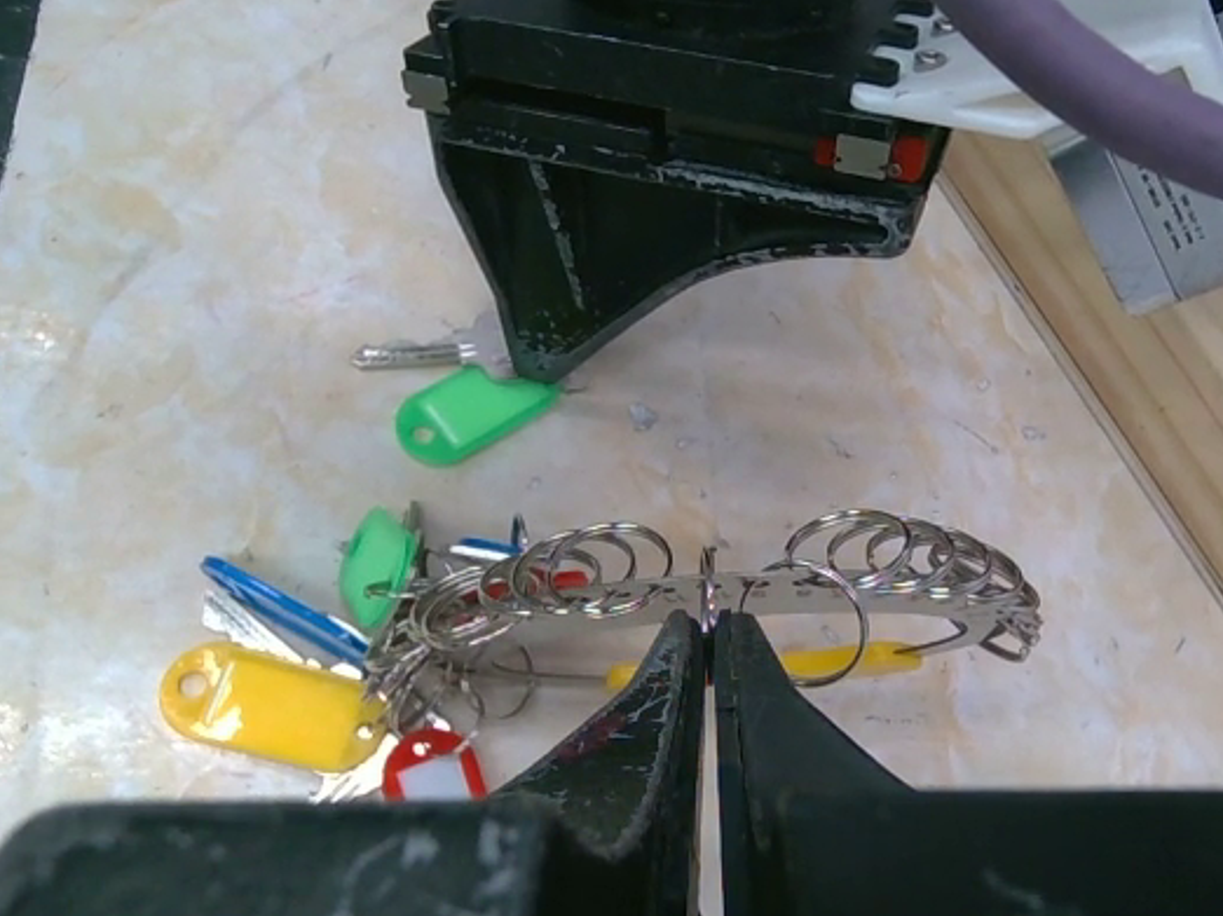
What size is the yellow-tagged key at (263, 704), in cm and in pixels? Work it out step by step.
True size ~ 4.9 cm
Edge pixels: (163, 679), (383, 735)
Size in the image = sqrt((383 - 163)**2 + (735 - 679)**2) = 227 px
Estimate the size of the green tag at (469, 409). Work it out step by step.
True size ~ 3.7 cm
Edge pixels: (402, 447), (525, 379)
Size in the image = sqrt((525 - 402)**2 + (447 - 379)**2) = 141 px
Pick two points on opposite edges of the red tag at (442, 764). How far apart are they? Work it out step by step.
True size ~ 2.1 cm
Edge pixels: (385, 764), (479, 764)
Size in the image = 479 - 385 = 94 px
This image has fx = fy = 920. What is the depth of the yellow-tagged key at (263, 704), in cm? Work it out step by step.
Distance = focal length * true size / size in the image = 920 * 4.9 / 227 = 19.9 cm
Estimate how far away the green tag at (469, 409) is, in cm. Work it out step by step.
Distance = focal length * true size / size in the image = 920 * 3.7 / 141 = 24.1 cm
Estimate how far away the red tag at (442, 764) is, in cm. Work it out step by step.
Distance = focal length * true size / size in the image = 920 * 2.1 / 94 = 20.6 cm
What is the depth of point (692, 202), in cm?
18.7
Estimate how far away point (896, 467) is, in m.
0.30
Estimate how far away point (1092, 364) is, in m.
0.34
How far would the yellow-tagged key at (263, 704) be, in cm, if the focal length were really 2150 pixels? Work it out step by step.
Distance = focal length * true size / size in the image = 2150 * 4.9 / 227 = 46.4 cm
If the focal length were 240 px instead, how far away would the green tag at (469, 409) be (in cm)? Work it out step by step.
Distance = focal length * true size / size in the image = 240 * 3.7 / 141 = 6.3 cm
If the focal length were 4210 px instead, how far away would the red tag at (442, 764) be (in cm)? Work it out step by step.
Distance = focal length * true size / size in the image = 4210 * 2.1 / 94 = 94.1 cm
